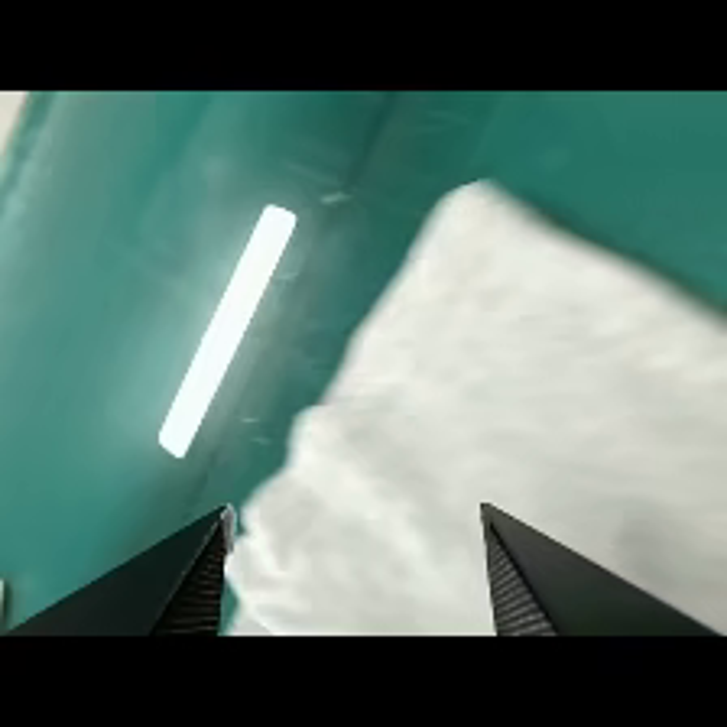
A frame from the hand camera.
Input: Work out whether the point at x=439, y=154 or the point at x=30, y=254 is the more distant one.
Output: the point at x=30, y=254
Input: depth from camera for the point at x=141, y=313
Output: It's roughly 378 mm from the lens.
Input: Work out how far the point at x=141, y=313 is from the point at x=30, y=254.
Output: Around 129 mm, point to point.
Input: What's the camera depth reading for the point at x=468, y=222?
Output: Depth: 260 mm.
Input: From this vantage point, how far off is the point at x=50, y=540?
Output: About 399 mm from the camera.
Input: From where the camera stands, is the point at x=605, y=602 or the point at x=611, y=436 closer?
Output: the point at x=605, y=602
